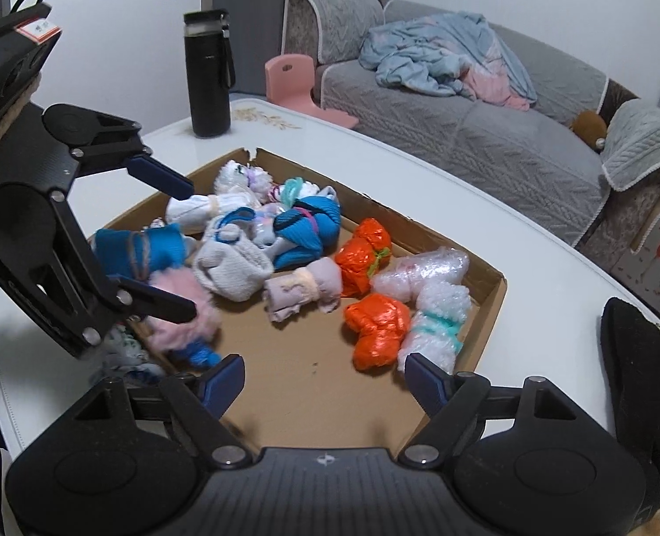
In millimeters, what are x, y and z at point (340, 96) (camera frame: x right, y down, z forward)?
(41, -652, 1117)

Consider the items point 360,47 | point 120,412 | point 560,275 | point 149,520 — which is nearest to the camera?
point 149,520

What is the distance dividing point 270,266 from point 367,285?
0.079m

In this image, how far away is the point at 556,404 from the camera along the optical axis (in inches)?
2.58

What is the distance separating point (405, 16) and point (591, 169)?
109.4 centimetres

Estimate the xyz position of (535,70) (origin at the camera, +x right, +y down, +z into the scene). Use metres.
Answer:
(0.891, -0.875, 1.008)

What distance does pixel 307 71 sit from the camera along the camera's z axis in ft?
3.459

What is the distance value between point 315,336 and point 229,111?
41.0cm

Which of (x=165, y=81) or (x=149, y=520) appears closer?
(x=149, y=520)

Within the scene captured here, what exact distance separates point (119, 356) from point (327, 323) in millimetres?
160

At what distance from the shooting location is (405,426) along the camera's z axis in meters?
0.199

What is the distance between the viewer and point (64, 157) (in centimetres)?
12.1

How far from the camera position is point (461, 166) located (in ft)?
3.284

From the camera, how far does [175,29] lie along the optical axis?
94.4 centimetres

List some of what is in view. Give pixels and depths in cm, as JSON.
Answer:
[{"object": "tabletop", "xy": [415, 191], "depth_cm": 39.5}, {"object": "cardboard box", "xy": [487, 310], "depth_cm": 22.4}]

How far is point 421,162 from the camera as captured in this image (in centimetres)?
45.3

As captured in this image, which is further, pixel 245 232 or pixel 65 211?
pixel 245 232

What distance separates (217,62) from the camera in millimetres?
383
